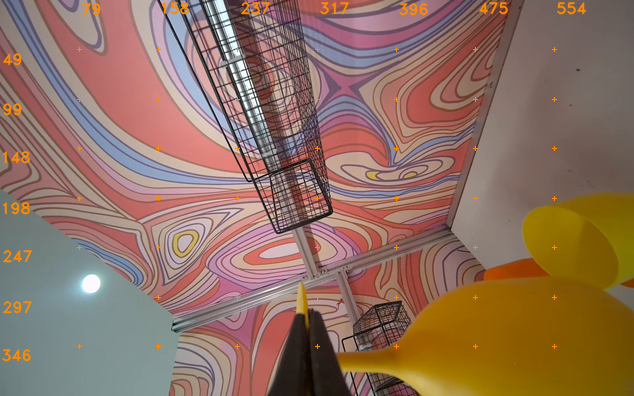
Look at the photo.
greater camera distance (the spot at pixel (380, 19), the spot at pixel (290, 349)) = the spot at pixel (380, 19)
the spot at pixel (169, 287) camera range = 26.0 in
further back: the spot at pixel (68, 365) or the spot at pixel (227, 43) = the spot at pixel (68, 365)
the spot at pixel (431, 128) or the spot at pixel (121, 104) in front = the spot at pixel (121, 104)
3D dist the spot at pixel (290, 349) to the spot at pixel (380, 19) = 17.6 in
